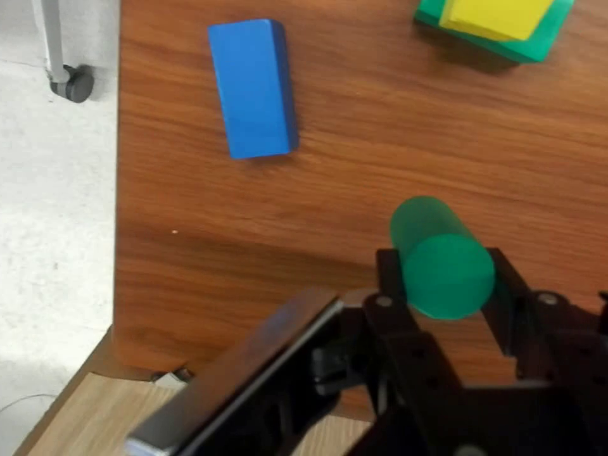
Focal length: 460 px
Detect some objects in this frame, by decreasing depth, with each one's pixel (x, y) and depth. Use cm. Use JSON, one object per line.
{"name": "black caster wheel", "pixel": [79, 86], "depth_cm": 94.8}
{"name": "blue rectangular block", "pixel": [250, 57], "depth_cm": 20.1}

